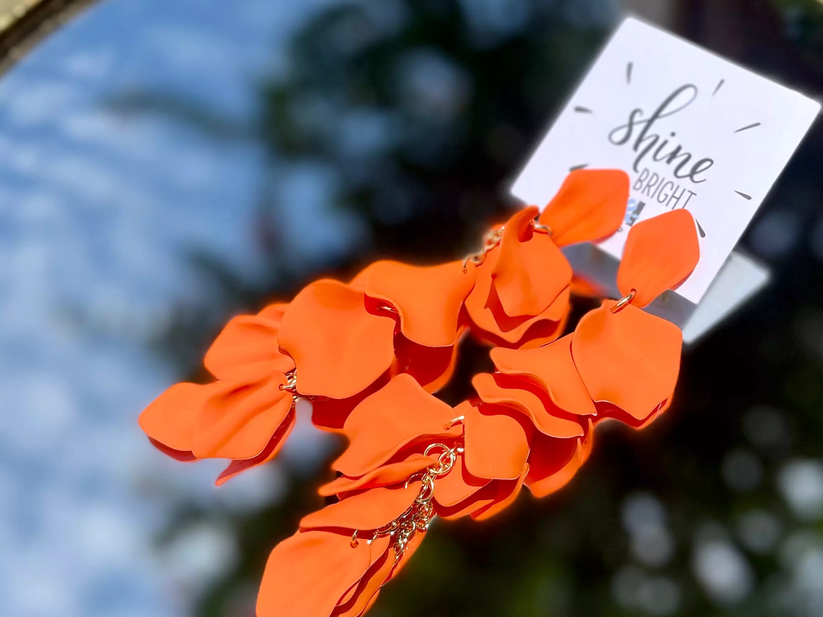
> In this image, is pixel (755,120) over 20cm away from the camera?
Yes.
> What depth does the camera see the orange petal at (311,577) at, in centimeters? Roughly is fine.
I'd estimate 25cm.
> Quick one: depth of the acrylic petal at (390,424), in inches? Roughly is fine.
About 10in.
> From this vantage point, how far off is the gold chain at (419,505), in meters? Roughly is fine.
The gold chain at (419,505) sits about 0.26m away.
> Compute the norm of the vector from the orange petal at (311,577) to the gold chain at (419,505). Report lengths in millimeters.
Best guess: 26mm.
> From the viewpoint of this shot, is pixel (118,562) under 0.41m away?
Yes.
